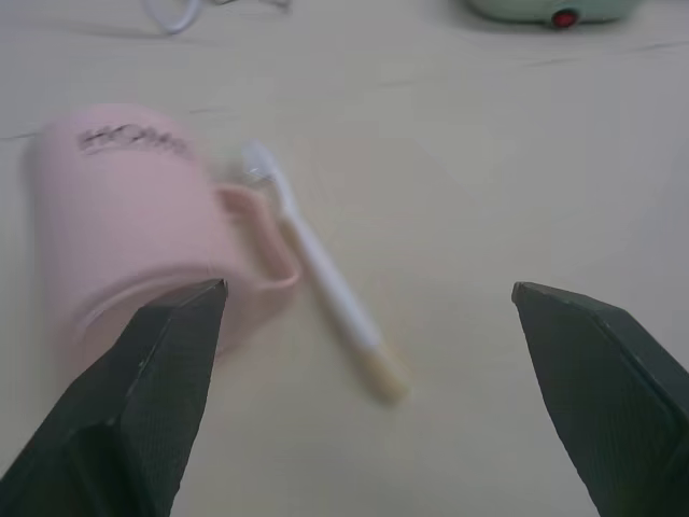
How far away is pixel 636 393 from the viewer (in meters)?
0.06

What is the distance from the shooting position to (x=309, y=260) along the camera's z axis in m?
0.21

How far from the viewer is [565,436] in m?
0.08

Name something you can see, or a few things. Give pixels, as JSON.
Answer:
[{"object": "mug", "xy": [130, 226]}]

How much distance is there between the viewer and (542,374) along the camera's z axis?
0.09m

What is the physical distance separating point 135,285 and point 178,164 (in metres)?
0.06

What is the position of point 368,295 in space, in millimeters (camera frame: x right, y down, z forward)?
(11, 16, 197)

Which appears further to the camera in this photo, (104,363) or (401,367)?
(401,367)

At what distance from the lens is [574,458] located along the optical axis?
0.08 m

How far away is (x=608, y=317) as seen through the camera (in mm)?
73

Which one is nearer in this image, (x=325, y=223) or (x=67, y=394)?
(x=67, y=394)

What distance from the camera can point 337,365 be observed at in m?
0.18

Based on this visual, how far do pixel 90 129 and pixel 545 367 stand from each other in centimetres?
18.1

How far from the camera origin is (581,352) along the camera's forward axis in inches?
2.96

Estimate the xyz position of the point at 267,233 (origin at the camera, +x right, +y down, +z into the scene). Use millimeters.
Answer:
(-39, -14, 215)

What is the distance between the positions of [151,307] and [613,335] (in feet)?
0.26

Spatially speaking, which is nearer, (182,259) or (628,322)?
(628,322)
